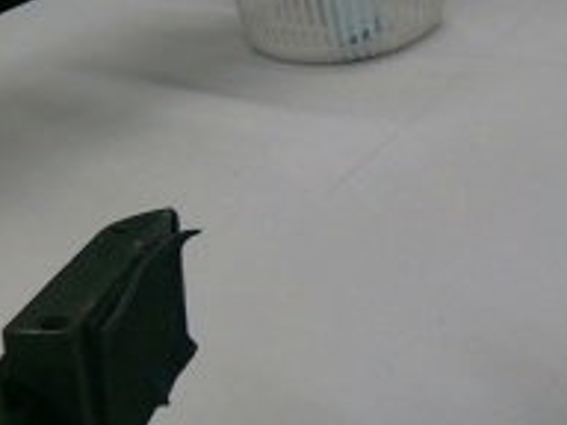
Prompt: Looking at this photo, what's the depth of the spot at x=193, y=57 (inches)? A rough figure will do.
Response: ~17 inches.

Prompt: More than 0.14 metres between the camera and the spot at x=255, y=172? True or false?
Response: True.

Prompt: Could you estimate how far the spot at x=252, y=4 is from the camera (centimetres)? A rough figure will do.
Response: ~37 centimetres.

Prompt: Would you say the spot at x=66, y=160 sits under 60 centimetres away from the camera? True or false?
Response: True.

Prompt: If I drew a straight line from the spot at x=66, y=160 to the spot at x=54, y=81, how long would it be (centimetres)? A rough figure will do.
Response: ~13 centimetres.

